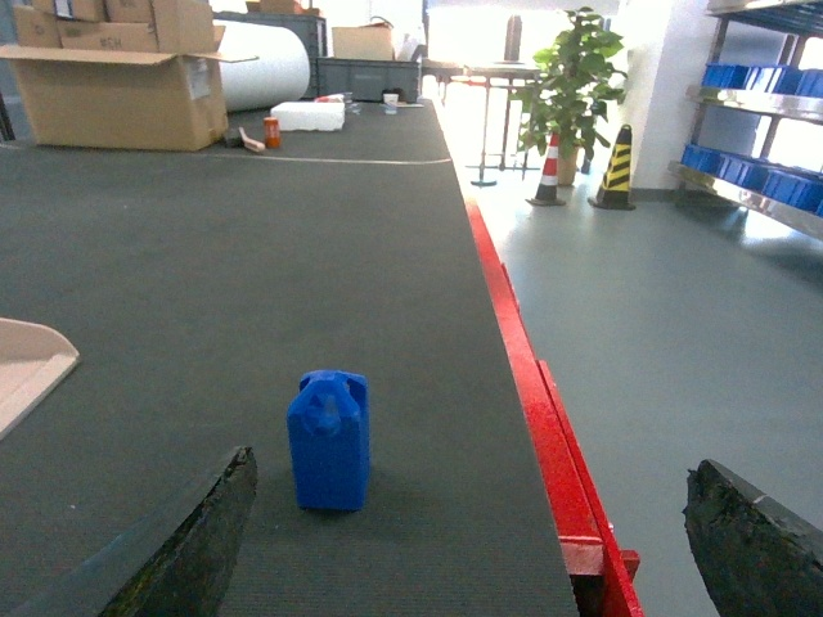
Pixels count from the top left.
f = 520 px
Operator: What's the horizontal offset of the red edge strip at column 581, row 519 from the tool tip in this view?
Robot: 102 millimetres to the right
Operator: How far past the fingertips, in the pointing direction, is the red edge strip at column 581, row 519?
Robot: 167 millimetres
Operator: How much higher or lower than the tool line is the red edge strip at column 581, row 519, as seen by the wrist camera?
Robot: 234 millimetres down
